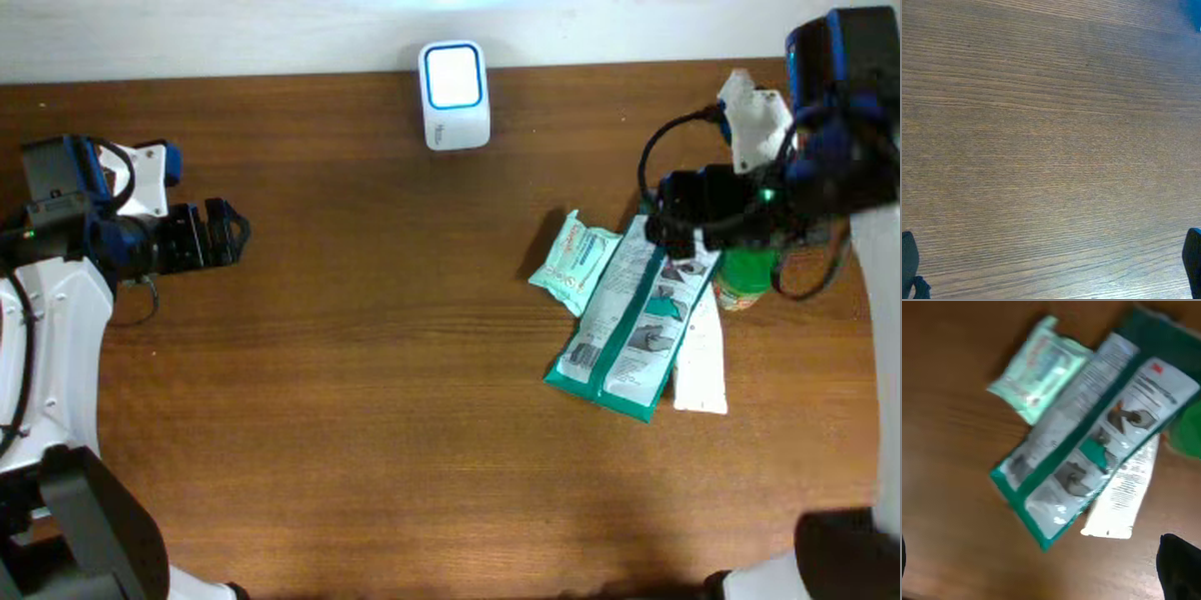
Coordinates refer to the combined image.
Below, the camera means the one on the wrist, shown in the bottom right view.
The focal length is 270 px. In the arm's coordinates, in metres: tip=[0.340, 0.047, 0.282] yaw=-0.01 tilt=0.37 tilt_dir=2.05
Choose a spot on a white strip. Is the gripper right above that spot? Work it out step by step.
White strip: at (1121, 496)
Where the gripper would land: (1061, 456)
Offset right in the image ≈ 0.079 m
Offset up in the image ≈ -0.051 m
Image right, in the arm's axes = (cos(yaw), sin(yaw)) = (cos(-0.01), sin(-0.01)) = (1.000, -0.010)
Image up, in the arm's axes = (-sin(yaw), cos(yaw)) = (0.010, 1.000)
Move = offset right * image right + offset up * image up = 0.079 * (1.000, -0.010) + (-0.051) * (0.010, 1.000) = (0.078, -0.052) m
Goal = tip + move = (0.340, 0.047) + (0.078, -0.052) = (0.418, -0.005) m
Distance to move = sqrt(0.078^2 + (-0.052)^2) = 0.094 m
Lined up (within 0.02 m)? 0.094 >= 0.02, so no
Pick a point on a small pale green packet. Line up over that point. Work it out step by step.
Small pale green packet: at (1039, 372)
Where the gripper would land: (1061, 456)
Offset right in the image ≈ -0.031 m
Offset up in the image ≈ 0.110 m
Image right, in the arm's axes = (cos(yaw), sin(yaw)) = (cos(-0.01), sin(-0.01)) = (1.000, -0.010)
Image up, in the arm's axes = (-sin(yaw), cos(yaw)) = (0.010, 1.000)
Move = offset right * image right + offset up * image up = -0.031 * (1.000, -0.010) + 0.110 * (0.010, 1.000) = (-0.030, 0.110) m
Goal = tip + move = (0.340, 0.047) + (-0.030, 0.110) = (0.310, 0.157) m
Distance to move = sqrt((-0.030)^2 + 0.110^2) = 0.114 m
Already lined up (within 0.02 m)? 0.114 >= 0.02, so no
